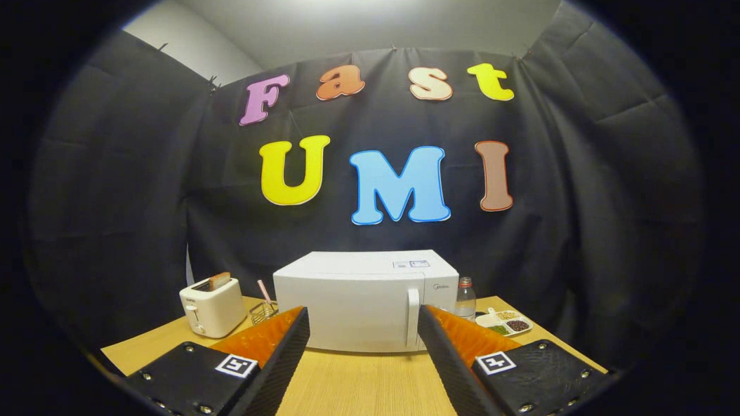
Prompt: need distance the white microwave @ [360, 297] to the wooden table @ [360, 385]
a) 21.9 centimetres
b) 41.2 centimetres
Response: a

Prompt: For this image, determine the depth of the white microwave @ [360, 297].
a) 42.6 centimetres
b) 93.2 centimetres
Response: a

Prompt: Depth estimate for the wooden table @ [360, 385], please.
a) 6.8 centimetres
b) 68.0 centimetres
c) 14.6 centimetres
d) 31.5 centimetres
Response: d

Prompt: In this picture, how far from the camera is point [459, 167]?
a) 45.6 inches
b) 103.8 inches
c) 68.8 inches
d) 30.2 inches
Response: d

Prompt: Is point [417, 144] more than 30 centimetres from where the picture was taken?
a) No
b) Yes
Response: b

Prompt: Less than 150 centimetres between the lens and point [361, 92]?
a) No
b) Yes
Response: b

